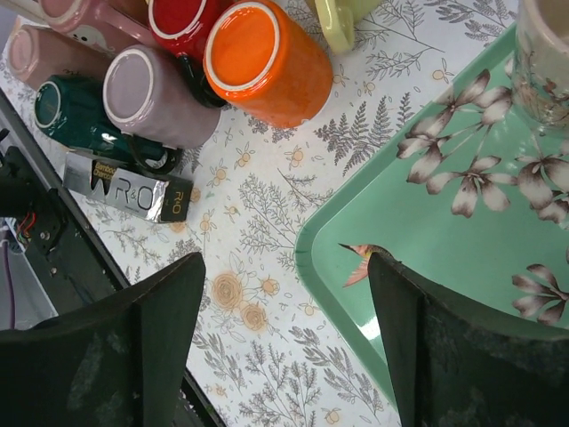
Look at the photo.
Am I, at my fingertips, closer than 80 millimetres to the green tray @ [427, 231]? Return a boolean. False
